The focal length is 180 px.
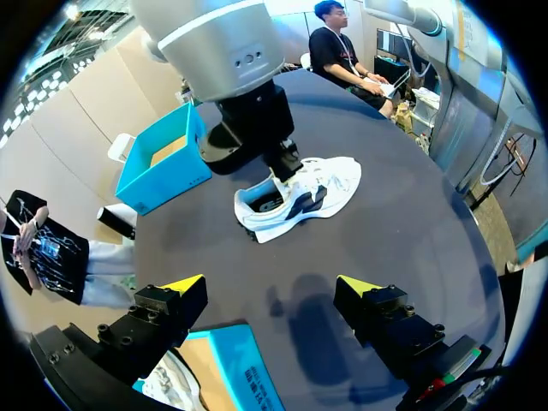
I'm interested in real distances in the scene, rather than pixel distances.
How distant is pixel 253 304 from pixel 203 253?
0.557 feet

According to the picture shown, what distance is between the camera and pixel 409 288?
258 mm

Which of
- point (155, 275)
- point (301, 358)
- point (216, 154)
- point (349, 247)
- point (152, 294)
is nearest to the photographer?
point (152, 294)

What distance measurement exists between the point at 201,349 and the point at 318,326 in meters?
0.251

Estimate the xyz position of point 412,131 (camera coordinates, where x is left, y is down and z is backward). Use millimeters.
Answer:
(-1263, -706, -1155)

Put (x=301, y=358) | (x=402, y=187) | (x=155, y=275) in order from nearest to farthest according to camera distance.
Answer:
(x=301, y=358)
(x=402, y=187)
(x=155, y=275)

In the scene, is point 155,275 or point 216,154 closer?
point 216,154

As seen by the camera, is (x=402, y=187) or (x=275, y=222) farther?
(x=402, y=187)

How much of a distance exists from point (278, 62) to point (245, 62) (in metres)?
0.032

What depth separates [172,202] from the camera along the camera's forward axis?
51.2cm

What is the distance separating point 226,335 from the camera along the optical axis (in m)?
0.290

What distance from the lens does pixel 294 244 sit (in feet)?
1.203

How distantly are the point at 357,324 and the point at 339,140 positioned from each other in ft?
1.674

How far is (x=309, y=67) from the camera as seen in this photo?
114.8cm

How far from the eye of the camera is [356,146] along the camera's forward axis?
45.8 centimetres

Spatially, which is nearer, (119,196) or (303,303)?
(303,303)

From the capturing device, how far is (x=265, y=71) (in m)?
0.112

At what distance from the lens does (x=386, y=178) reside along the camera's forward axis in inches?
15.27

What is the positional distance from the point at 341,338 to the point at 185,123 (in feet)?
2.941

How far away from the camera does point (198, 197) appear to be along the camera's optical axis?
49.3 cm

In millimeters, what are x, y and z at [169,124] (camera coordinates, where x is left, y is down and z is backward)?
(450, -371, -633)

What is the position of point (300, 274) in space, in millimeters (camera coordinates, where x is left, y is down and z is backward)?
(-54, 126, -333)

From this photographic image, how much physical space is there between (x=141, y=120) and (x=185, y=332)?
296.9 centimetres
